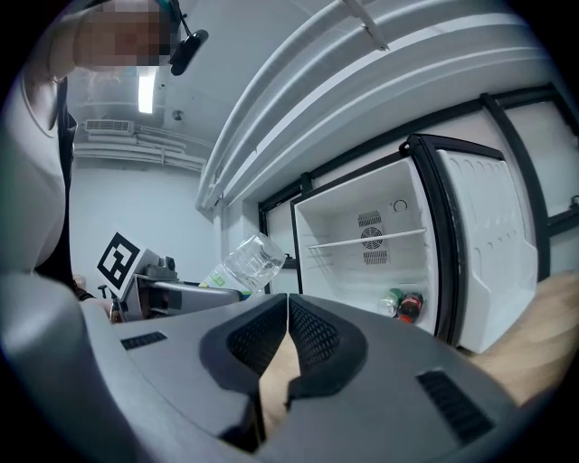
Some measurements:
[INFO] the point at x=276, y=156 depth estimate (meters): 1.3
[INFO] distance from camera to the point at x=222, y=177 (meters): 1.5
[INFO] range to the point at x=411, y=239 (meters): 0.4
